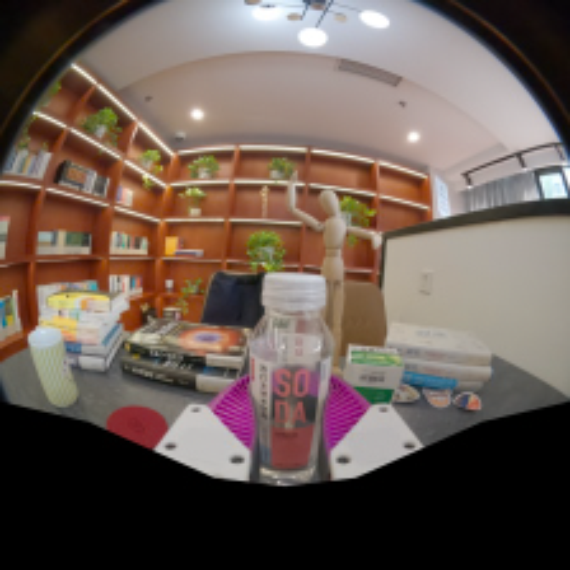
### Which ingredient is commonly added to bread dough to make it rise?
Yeast

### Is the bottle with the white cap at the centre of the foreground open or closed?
The bottle is closed, with its white cap in place.

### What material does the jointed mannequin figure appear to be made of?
The jointed mannequin appears to be made of wood.

### What's the camera depth reading for the bottle @ (291, 377)? Report lengths in m. A rough figure will do. Just the number.
0.1

### What distance separates the bottle @ (291, 377) from pixel (143, 202)? Report lengths in m. A rough figure will do. Just the number.
2.7

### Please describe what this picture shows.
The picture shows a wide-angle view of a dark table bearing bottles, stacks of books and a posed mannequin, with bookshelves and potted plants lining the room behind it.

